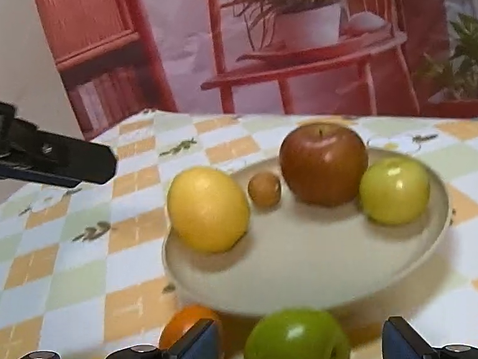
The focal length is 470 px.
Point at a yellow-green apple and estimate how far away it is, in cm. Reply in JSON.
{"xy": [395, 191], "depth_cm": 29.2}
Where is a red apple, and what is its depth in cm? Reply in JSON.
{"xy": [322, 166], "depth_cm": 32.1}
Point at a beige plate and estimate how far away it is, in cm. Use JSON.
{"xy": [305, 273], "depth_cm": 29.0}
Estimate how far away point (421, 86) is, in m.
1.040
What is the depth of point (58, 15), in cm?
76.1
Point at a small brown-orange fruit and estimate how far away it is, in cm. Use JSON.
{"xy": [265, 191], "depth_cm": 35.6}
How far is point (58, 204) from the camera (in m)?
0.477
